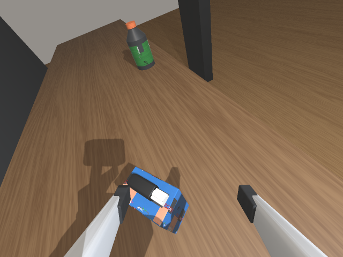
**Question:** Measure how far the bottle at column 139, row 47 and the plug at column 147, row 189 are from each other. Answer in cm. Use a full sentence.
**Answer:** The Euclidean distance from the bottle at column 139, row 47 to the plug at column 147, row 189 measures 46.6 centimetres.

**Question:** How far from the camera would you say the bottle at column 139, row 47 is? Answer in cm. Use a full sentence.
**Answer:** Measured from the camera, the bottle at column 139, row 47 is 48.0 centimetres away.

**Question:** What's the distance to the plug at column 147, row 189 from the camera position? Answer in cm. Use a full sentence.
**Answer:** Measured from the camera, the plug at column 147, row 189 is 15.8 centimetres away.

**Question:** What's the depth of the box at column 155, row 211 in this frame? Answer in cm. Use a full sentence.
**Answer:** The distance from the camera to the box at column 155, row 211 is 15.5 centimetres.

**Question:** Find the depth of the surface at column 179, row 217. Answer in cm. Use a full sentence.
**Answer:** The surface at column 179, row 217 has a depth from the camera of 19.5 centimetres.

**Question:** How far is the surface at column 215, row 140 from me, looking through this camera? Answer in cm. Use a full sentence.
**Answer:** Measured from the camera, the surface at column 215, row 140 is 27.9 centimetres away.

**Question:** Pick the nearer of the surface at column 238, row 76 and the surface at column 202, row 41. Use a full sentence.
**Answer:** For the surface at column 238, row 76 versus the surface at column 202, row 41, closer to the camera is the surface at column 202, row 41.

